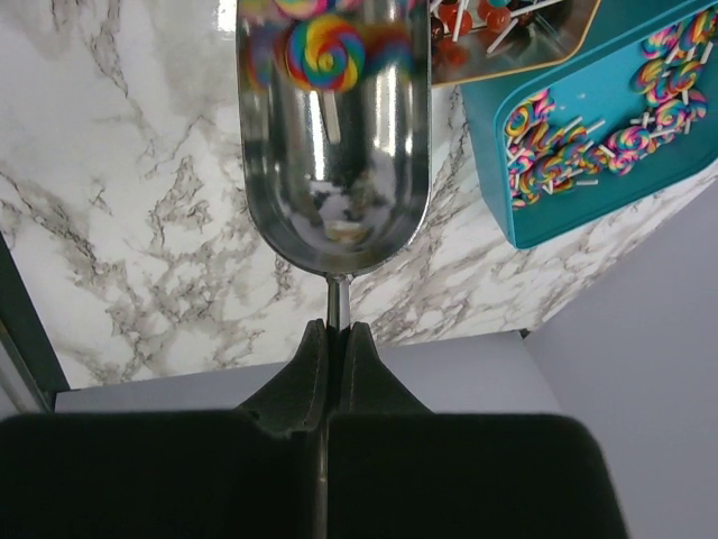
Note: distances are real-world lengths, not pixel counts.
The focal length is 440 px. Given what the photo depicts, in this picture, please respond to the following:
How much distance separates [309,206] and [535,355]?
781mm

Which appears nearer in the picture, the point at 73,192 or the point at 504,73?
the point at 504,73

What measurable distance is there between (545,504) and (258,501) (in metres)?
0.029

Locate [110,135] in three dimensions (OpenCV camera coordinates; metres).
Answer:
(-0.147, -0.080, 0.255)

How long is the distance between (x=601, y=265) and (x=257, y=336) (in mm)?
494

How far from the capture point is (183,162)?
0.285 meters

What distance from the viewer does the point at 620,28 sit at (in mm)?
239

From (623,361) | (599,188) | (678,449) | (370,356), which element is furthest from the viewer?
(623,361)

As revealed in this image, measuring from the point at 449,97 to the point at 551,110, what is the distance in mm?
83

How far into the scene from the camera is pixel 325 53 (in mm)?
108

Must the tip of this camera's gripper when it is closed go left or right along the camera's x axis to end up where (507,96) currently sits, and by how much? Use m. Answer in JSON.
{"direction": "right", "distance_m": 0.089}

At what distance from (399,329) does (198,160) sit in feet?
1.270

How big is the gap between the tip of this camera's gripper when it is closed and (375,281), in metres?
0.334

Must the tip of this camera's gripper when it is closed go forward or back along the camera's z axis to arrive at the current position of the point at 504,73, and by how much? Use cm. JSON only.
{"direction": "forward", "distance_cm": 9.1}

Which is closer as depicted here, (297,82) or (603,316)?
(297,82)

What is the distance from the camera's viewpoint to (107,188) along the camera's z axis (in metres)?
0.284

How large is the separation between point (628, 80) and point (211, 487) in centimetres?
40.8

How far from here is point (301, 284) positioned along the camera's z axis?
444 mm

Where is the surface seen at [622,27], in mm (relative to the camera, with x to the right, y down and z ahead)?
(142, -134, 238)

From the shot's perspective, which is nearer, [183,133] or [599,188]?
[183,133]

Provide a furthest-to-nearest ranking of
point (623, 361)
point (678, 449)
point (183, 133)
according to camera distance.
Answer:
point (623, 361) → point (678, 449) → point (183, 133)

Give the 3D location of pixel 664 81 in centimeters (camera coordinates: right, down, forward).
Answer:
(23.7, -14.9, 34.1)

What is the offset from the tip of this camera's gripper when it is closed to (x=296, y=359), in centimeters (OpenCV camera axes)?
(-1.0, 0.1, -4.3)

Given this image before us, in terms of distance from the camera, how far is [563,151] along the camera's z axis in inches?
14.43

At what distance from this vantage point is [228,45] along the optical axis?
23.4 cm

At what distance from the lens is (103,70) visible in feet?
0.741

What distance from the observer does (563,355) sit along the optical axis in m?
0.751
